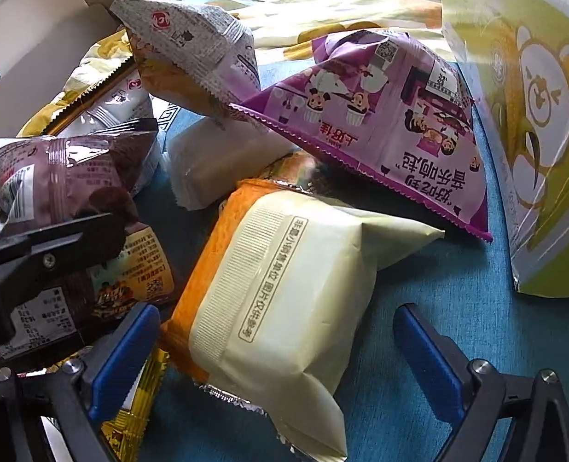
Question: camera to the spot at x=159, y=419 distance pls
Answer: It's 0.117 m away.

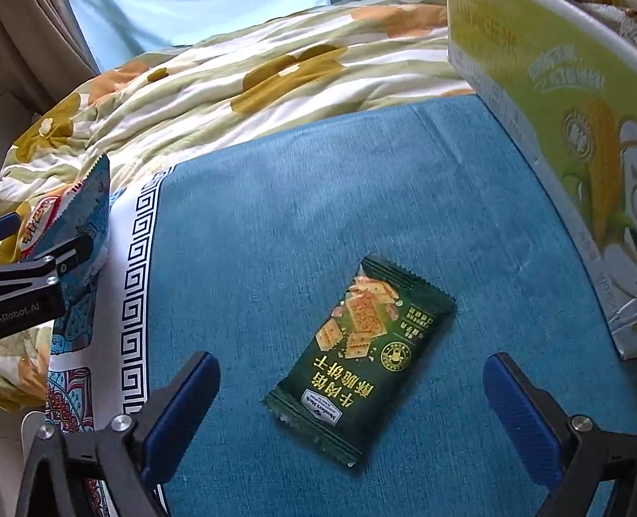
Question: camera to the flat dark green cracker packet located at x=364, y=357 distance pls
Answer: It's 0.137 m away.

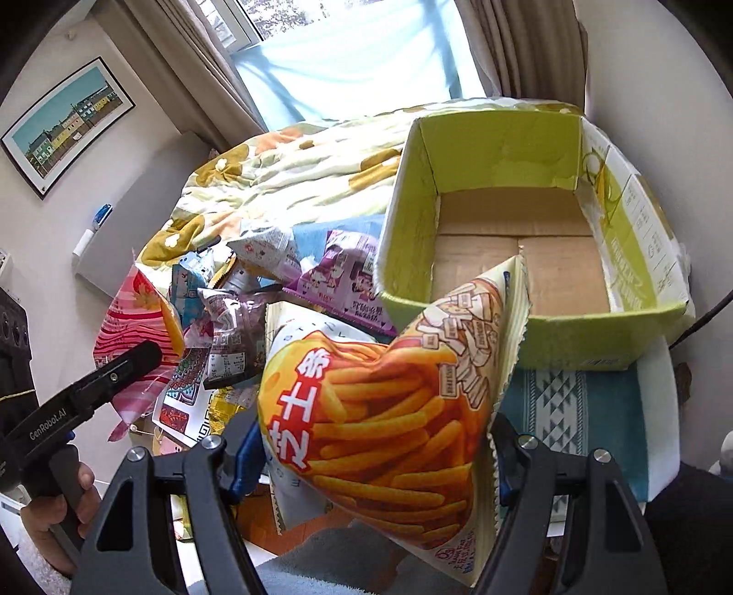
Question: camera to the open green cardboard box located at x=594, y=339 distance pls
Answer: It's 0.145 m away.

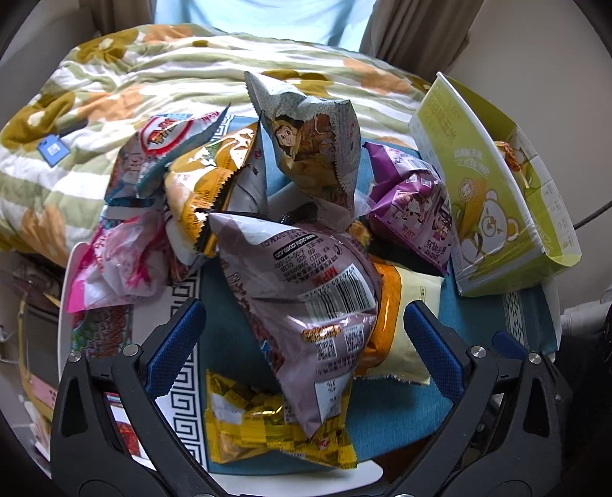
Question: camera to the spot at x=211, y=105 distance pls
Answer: It's 0.564 m away.

